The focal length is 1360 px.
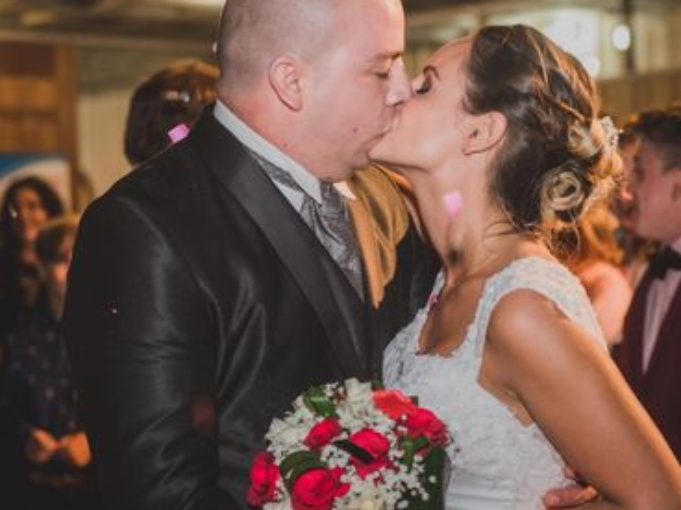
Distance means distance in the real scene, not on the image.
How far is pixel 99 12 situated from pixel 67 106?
105 centimetres

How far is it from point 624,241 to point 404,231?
8.19 feet

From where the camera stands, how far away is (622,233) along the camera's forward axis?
5040 mm

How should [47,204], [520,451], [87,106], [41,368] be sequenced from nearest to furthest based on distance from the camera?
1. [520,451]
2. [41,368]
3. [47,204]
4. [87,106]

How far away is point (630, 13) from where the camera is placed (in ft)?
38.5

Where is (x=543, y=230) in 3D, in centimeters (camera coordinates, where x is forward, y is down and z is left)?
(245, -5, -37)

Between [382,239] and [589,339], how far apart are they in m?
0.53

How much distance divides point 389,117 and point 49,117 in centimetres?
1051

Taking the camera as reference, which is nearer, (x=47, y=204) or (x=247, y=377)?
(x=247, y=377)

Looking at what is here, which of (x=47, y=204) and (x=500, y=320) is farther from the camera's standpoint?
(x=47, y=204)

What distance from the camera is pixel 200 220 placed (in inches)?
79.6

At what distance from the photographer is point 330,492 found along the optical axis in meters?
1.87

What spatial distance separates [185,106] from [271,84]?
1212mm

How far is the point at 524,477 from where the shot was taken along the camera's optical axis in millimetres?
2287

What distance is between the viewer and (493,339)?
2210 millimetres

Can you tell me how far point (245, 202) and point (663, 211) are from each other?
1682 millimetres

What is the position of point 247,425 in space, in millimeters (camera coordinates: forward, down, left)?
(2040, 256, 140)

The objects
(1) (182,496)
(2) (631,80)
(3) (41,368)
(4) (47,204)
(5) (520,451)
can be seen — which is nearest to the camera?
(1) (182,496)

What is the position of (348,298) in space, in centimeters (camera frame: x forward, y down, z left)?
(218, 7, -1)

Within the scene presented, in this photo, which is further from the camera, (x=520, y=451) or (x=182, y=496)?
(x=520, y=451)

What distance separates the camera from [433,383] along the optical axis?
227 cm

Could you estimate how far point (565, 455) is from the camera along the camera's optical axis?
2.13 m

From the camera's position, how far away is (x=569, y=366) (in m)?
2.09
